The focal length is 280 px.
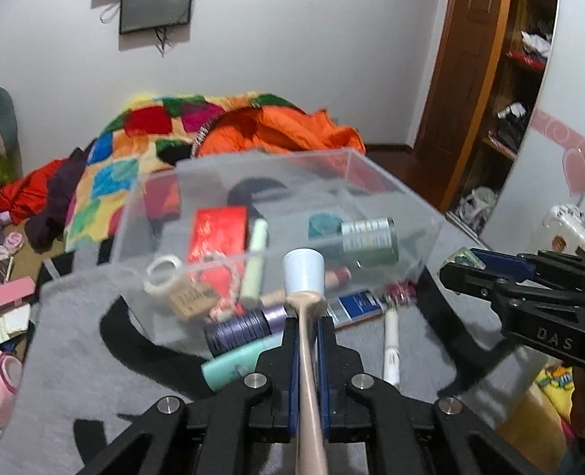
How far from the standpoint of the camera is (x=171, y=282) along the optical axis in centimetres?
16.2

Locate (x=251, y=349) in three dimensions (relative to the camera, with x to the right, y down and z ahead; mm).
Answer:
(-27, 73, 173)

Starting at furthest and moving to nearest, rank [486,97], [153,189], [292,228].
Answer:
[486,97]
[292,228]
[153,189]

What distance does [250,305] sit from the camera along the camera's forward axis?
19.9 cm

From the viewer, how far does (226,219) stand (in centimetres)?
28.3

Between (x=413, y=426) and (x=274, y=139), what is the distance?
56.1cm

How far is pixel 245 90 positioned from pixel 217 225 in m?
1.659

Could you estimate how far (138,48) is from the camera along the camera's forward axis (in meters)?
1.153

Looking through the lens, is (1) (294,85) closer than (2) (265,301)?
No

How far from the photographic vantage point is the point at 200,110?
80.2 cm

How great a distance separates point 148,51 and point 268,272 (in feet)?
5.556

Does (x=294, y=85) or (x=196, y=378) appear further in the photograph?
(x=294, y=85)

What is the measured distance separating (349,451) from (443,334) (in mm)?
130

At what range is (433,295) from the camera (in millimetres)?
246

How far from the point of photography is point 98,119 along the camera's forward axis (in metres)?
1.296

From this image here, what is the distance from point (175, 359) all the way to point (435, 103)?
254.4cm

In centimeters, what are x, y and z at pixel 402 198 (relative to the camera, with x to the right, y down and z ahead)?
(10.7, -3.9, 25.8)

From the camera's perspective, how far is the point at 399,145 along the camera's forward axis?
244.9cm

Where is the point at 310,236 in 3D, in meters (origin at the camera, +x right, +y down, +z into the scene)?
(0.019, -0.001, 0.296)

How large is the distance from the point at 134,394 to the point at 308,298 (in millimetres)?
149

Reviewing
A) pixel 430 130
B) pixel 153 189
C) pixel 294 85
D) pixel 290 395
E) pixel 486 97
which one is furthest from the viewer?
pixel 430 130

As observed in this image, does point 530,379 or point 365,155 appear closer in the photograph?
point 530,379

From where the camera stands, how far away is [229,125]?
0.593m
